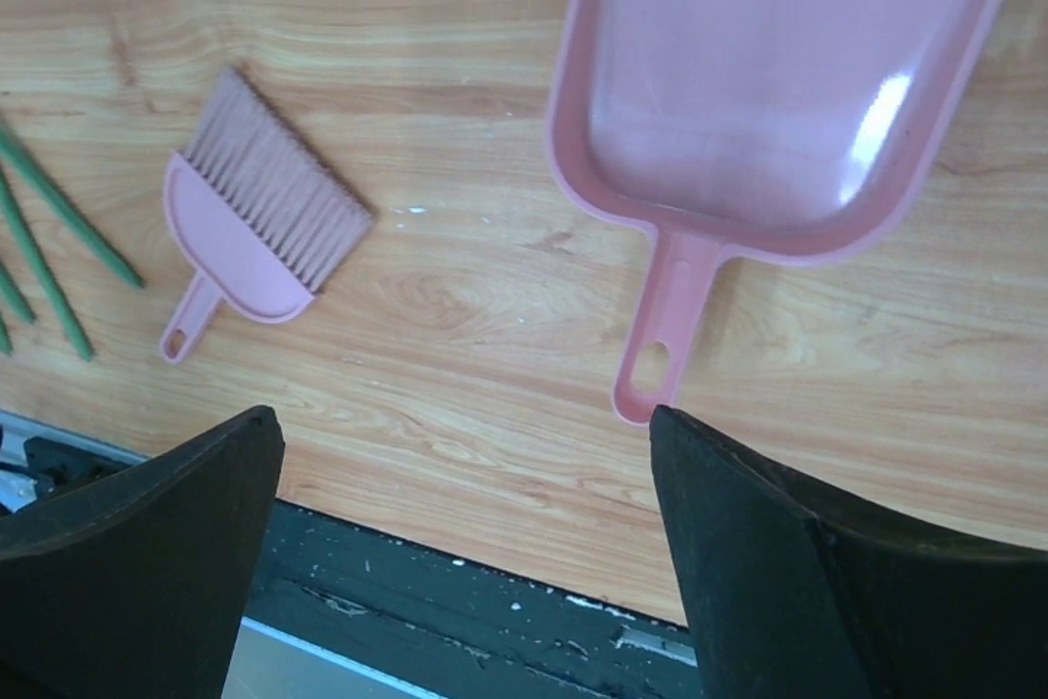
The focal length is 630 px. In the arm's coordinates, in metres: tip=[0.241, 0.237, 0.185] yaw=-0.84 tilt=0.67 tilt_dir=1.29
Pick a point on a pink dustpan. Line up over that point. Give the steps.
Pink dustpan: at (751, 112)
Going straight down, the gripper lands at: (597, 277)
Error right in the picture ~ 0.060 m
Error up in the picture ~ 0.073 m
Picture right, in the arm's axes = (cos(yaw), sin(yaw)) = (cos(-0.84), sin(-0.84)) = (0.667, -0.745)
Picture up, in the arm's axes = (-sin(yaw), cos(yaw)) = (0.745, 0.667)
Move = error right * picture right + error up * picture up = 0.060 * (0.667, -0.745) + 0.073 * (0.745, 0.667) = (0.094, 0.004) m
Goal = tip + move = (0.241, 0.237) + (0.094, 0.004) = (0.335, 0.241) m
Length of the move = sqrt(0.094**2 + 0.004**2) = 0.094 m
Lined up already (within 0.02 m)? 0.094 >= 0.02, so no
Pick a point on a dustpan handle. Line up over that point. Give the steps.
Dustpan handle: at (687, 255)
Going straight down, the gripper lands at: (597, 277)
Error right in the picture ~ 0.042 m
Error up in the picture ~ 0.017 m
Picture right, in the arm's axes = (cos(yaw), sin(yaw)) = (cos(-0.84), sin(-0.84)) = (0.667, -0.745)
Picture up, in the arm's axes = (-sin(yaw), cos(yaw)) = (0.745, 0.667)
Move = error right * picture right + error up * picture up = 0.042 * (0.667, -0.745) + 0.017 * (0.745, 0.667) = (0.041, -0.020) m
Goal = tip + move = (0.241, 0.237) + (0.041, -0.020) = (0.282, 0.217) m
Length of the move = sqrt(0.041**2 + (-0.020)**2) = 0.046 m
Lined up already (within 0.02 m)? 0.046 >= 0.02, so no
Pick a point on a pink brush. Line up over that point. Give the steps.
Pink brush: at (268, 222)
Going straight down, the gripper lands at: (597, 277)
Error right in the picture ~ -0.190 m
Error up in the picture ~ 0.020 m
Picture right, in the arm's axes = (cos(yaw), sin(yaw)) = (cos(-0.84), sin(-0.84)) = (0.667, -0.745)
Picture up, in the arm's axes = (-sin(yaw), cos(yaw)) = (0.745, 0.667)
Move = error right * picture right + error up * picture up = -0.190 * (0.667, -0.745) + 0.020 * (0.745, 0.667) = (-0.112, 0.155) m
Goal = tip + move = (0.241, 0.237) + (-0.112, 0.155) = (0.129, 0.392) m
Length of the move = sqrt((-0.112)**2 + 0.155**2) = 0.191 m
Lined up already (within 0.02 m)? 0.191 >= 0.02, so no
